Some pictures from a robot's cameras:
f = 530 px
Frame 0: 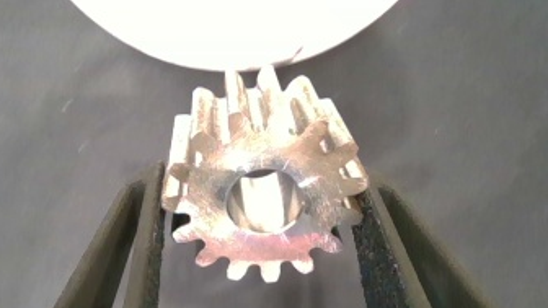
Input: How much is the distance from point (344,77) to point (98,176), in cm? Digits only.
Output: 9.5
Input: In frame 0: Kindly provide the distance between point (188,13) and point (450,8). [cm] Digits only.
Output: 9.1
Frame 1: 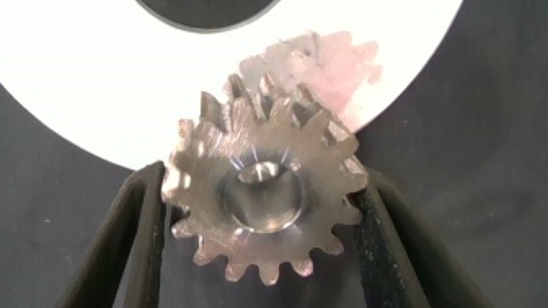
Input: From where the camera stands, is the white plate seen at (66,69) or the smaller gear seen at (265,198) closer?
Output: smaller gear
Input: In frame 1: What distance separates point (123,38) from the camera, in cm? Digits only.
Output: 13.7
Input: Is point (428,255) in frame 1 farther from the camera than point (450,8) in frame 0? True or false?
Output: False.
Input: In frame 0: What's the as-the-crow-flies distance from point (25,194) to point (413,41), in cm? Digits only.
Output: 14.8
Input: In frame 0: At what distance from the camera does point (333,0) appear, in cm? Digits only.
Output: 17.2
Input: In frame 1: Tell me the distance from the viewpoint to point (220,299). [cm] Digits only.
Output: 18.6
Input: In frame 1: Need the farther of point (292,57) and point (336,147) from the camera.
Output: point (292,57)
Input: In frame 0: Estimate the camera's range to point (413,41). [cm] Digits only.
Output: 19.4
